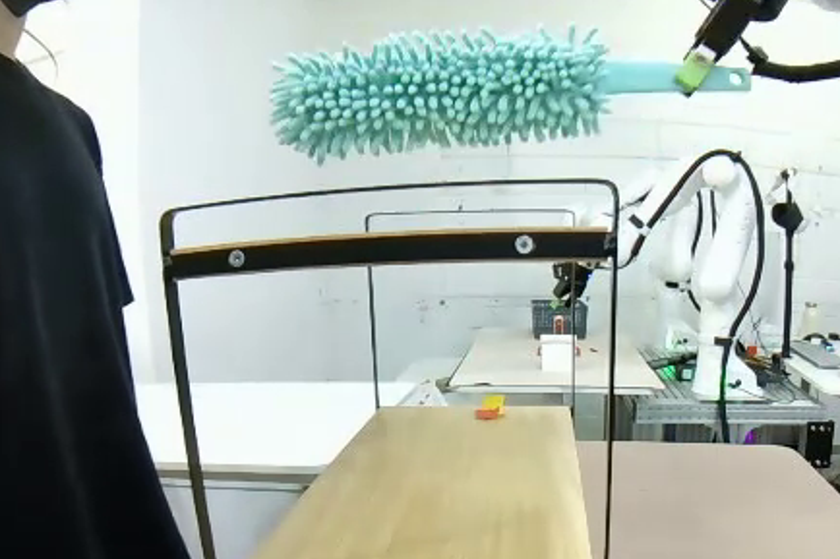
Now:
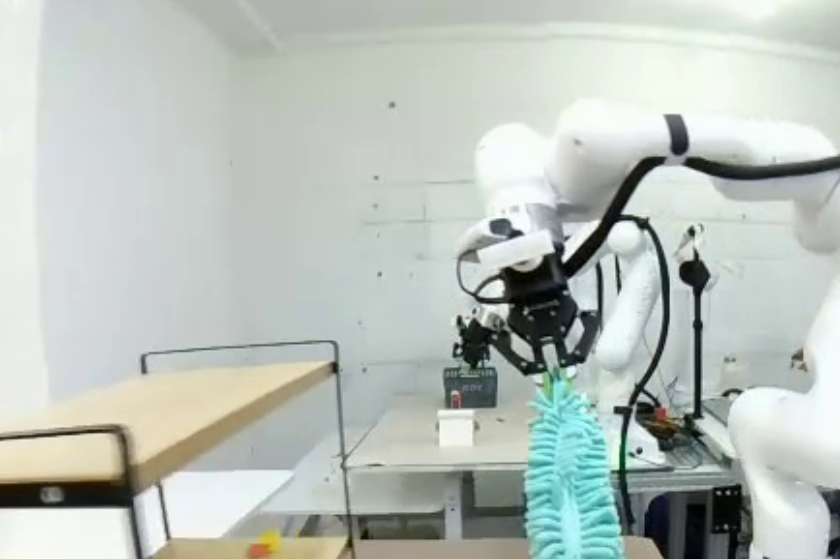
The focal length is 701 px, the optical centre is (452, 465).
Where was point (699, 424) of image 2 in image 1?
[788, 363]
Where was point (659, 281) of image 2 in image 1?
[754, 219]
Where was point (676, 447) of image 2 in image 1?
[768, 383]
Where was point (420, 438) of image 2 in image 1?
[518, 363]
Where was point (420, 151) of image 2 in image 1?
hidden
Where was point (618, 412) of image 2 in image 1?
[719, 344]
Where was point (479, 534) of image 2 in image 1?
hidden
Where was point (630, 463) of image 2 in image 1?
[729, 394]
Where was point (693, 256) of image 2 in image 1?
[786, 198]
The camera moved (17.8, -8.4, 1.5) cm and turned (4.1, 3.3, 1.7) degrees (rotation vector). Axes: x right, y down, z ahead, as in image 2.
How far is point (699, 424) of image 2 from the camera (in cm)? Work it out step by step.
Match in image 1: (788, 363)
Lens distortion: too large to triangulate
Depth ≈ 228.2 cm
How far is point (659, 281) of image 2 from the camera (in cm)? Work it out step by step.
Match in image 1: (754, 219)
Lens distortion: too large to triangulate
Depth ≈ 218.4 cm
